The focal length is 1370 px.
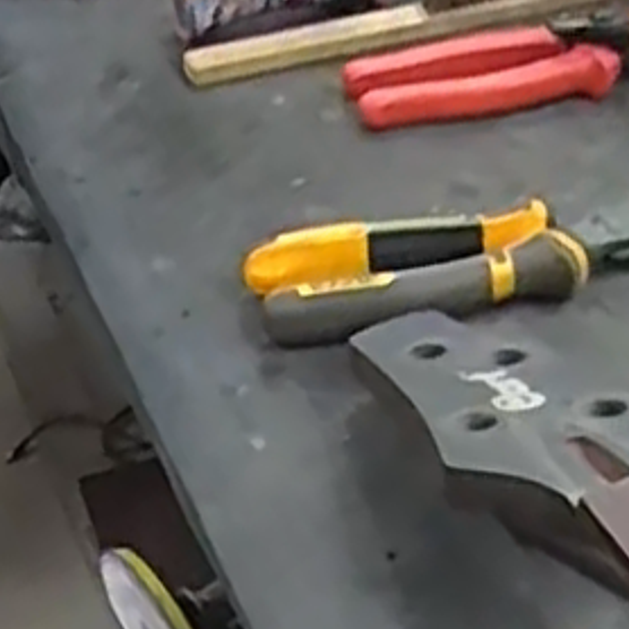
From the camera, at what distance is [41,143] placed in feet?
2.284

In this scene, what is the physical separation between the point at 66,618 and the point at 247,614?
0.949 meters

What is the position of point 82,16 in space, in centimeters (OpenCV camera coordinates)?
(-13.7, -17.4, 81.6)

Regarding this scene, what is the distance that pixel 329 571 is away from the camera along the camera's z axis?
459 mm

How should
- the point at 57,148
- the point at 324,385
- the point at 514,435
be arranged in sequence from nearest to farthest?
the point at 514,435 < the point at 324,385 < the point at 57,148

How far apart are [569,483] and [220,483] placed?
0.469 ft

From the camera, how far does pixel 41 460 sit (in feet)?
5.299

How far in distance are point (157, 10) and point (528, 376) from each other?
40.2 cm

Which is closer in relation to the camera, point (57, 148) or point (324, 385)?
point (324, 385)

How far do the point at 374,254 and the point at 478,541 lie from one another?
15.4 cm

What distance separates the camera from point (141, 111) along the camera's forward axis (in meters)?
0.716

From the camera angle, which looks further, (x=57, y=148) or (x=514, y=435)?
(x=57, y=148)

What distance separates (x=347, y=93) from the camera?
701mm

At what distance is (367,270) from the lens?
57.3 centimetres

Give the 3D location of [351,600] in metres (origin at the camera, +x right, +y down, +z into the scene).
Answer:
(0.013, 0.094, 0.449)

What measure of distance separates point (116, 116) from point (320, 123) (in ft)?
0.352

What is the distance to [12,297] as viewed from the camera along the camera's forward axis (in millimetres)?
1878

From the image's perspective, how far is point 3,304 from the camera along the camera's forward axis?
1867mm

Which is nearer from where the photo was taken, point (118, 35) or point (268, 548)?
point (268, 548)

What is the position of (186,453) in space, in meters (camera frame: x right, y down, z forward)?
(-0.047, 0.052, 0.506)

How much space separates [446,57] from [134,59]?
0.556 feet

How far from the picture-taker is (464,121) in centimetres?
68.2

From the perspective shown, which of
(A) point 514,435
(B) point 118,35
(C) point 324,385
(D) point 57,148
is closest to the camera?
(A) point 514,435
